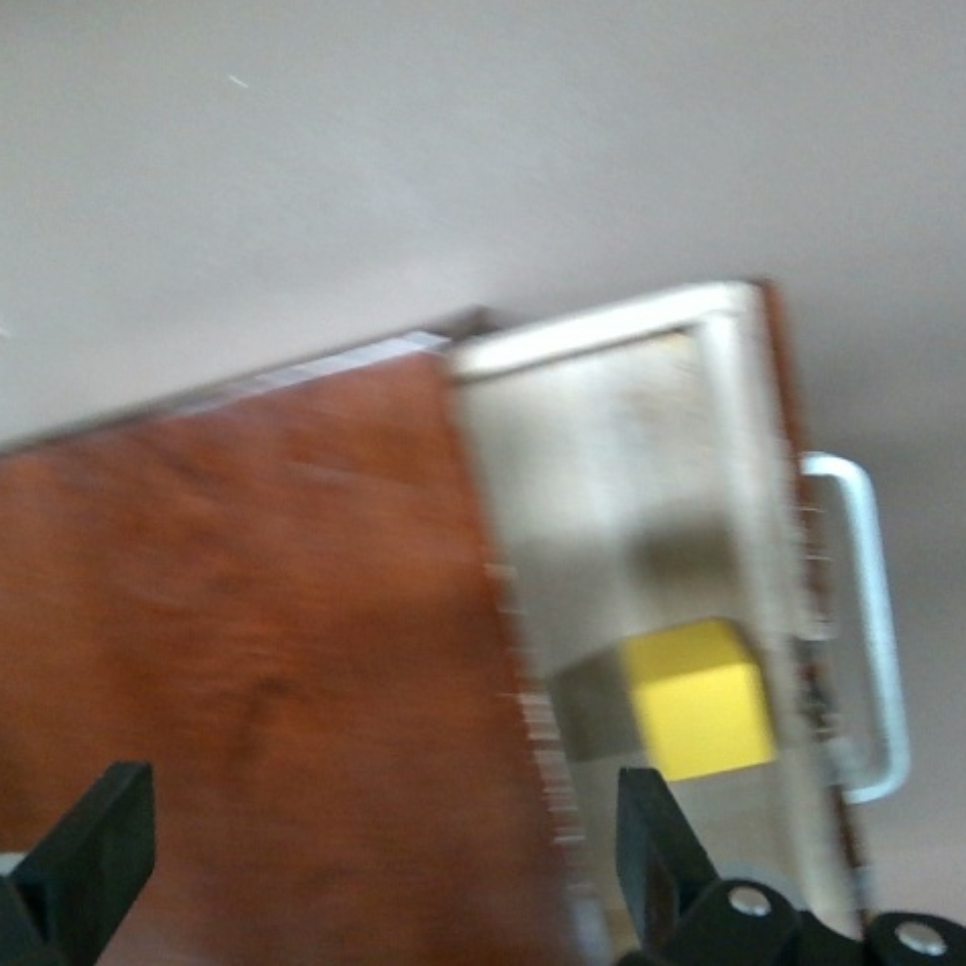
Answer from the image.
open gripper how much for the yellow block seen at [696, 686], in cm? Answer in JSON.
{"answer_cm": 5.5}
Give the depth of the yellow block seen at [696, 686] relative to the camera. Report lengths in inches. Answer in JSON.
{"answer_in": 13.3}
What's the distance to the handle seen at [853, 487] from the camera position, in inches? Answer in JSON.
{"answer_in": 13.4}
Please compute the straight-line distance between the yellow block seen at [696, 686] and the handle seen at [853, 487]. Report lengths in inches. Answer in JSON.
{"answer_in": 4.3}
